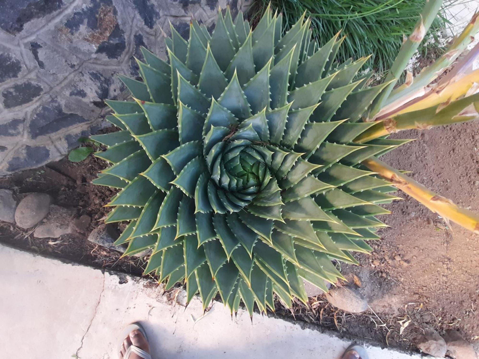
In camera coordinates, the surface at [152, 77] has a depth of 87.2 cm.
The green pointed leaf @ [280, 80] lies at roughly 82.5 cm from the camera.
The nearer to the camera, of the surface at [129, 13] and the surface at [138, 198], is the surface at [138, 198].
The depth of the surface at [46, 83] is 115.1 cm.
